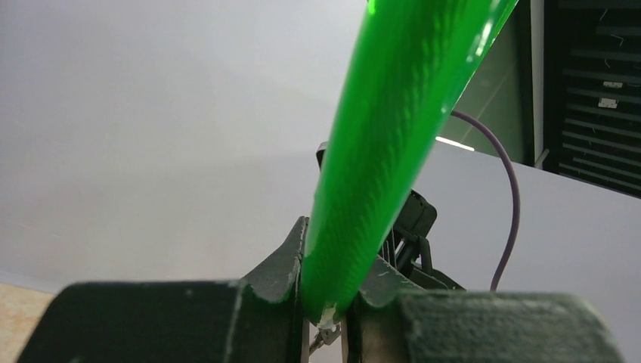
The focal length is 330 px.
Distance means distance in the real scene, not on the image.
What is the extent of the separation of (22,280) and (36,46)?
40.5cm

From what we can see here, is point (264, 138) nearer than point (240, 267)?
Yes

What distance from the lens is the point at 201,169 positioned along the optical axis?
716 millimetres

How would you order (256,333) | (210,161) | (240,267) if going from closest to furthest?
(256,333)
(210,161)
(240,267)

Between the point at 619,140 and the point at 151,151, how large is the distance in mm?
2765

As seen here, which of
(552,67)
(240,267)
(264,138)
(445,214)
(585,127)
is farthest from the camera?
(585,127)

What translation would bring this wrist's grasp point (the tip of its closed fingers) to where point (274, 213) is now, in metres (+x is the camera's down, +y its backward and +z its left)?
(0.069, -0.748, 0.142)

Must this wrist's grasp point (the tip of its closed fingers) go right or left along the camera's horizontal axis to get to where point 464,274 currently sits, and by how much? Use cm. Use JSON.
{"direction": "right", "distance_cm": 39.0}

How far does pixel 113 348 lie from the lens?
0.100 feet

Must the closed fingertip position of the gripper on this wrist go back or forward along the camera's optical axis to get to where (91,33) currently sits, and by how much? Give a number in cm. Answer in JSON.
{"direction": "forward", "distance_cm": 36.7}

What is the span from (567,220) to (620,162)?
2.007 m

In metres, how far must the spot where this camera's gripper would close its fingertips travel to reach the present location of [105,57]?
0.581

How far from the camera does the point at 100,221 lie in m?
0.626

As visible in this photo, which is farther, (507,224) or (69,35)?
(507,224)

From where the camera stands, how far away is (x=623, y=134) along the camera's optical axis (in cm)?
210.3

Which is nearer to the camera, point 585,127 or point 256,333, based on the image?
point 256,333

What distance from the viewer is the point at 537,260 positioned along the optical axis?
0.865 m

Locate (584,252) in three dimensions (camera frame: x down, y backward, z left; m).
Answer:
(0.184, -0.832, -0.668)

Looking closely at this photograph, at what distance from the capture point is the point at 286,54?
74.3 cm

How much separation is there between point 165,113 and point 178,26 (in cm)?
16.2

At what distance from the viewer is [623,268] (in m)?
0.791

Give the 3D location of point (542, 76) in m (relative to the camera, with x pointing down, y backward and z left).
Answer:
(-0.673, -2.060, -1.381)

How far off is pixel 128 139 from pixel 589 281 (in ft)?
3.609

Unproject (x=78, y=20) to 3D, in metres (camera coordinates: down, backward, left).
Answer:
(-0.250, -0.500, 0.384)

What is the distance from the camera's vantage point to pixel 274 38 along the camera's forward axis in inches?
27.95

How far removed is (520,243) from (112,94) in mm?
1019

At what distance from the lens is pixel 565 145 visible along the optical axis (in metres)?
2.477
